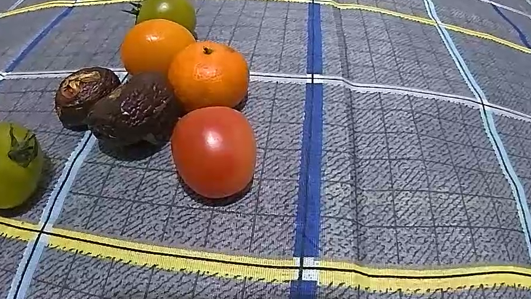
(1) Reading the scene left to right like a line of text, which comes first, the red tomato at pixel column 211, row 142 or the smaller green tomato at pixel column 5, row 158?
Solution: the smaller green tomato
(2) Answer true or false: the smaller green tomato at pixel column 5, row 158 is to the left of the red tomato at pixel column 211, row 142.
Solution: true
